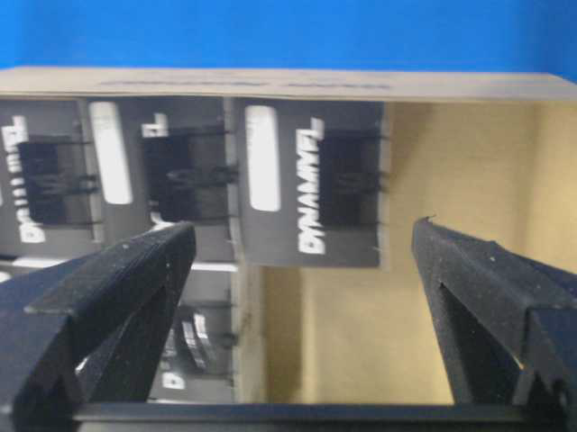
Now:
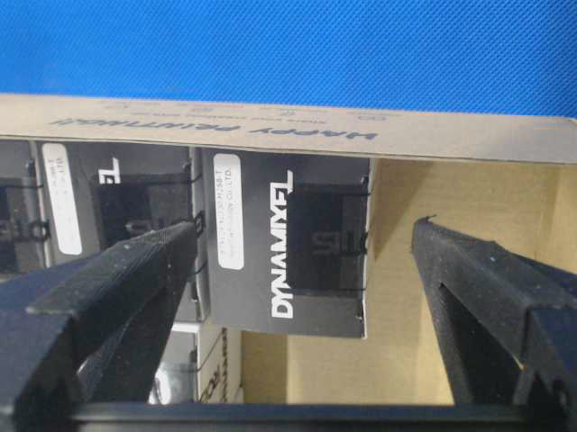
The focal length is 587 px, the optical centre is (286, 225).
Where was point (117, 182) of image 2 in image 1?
[159, 135]
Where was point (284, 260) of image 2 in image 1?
[311, 200]
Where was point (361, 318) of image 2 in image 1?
[378, 249]
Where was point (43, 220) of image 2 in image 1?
[91, 174]
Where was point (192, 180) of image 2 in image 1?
[226, 131]
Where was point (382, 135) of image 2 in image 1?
[394, 85]
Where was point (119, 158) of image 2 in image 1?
[161, 113]
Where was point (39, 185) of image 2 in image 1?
[87, 142]
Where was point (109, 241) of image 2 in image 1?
[154, 189]
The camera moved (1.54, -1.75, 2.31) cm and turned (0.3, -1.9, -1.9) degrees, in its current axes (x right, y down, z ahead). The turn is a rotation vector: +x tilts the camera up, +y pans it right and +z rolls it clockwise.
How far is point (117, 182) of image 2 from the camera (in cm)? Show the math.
In image 1: (159, 135)
Lens distortion: small
With the camera's turn undone = (159, 135) rotated by (-0.3, 1.9, 1.9) degrees = (182, 135)
Parallax in x = 182 - 117 = 65 px
Pixels from centre = 182 - 286 = -104 px
Depth = (focal length × move right - pixels from centre × move ahead) / parallax = (587 × 1.54 - (-104) × 2.31) / 65 = (903.98 - (-240.24)) / 65 = 1144.22 / 65 = 17.6 cm
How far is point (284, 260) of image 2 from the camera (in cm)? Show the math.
In image 1: (311, 200)
Lens distortion: small
With the camera's turn undone = (311, 200) rotated by (-0.3, 1.9, 1.9) degrees = (331, 204)
Parallax in y = 204 - 260 = -56 px
Pixels from centre = 204 - 225 = -21 px
Depth = (focal length × move down - pixels from centre × move ahead) / parallax = (587 × (-1.75) - (-21) × 2.31) / (-56) = (-1027.25 - (-48.51)) / (-56) = -978.74 / (-56) = 17.5 cm
